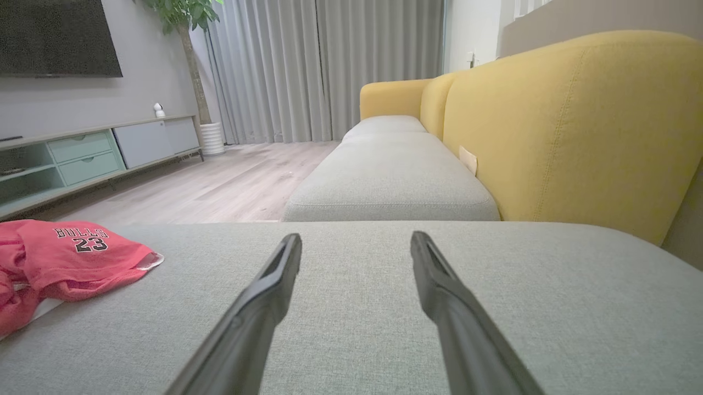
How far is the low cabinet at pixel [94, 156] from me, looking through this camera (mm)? 1843 millimetres
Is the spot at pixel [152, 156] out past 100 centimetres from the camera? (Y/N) Y
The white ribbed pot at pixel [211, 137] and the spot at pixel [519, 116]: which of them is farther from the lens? the white ribbed pot at pixel [211, 137]
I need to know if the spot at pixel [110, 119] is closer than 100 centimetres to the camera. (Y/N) N
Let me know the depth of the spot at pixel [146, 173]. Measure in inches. 103.9 inches
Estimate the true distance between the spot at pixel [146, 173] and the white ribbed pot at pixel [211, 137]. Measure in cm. 82.4 centimetres
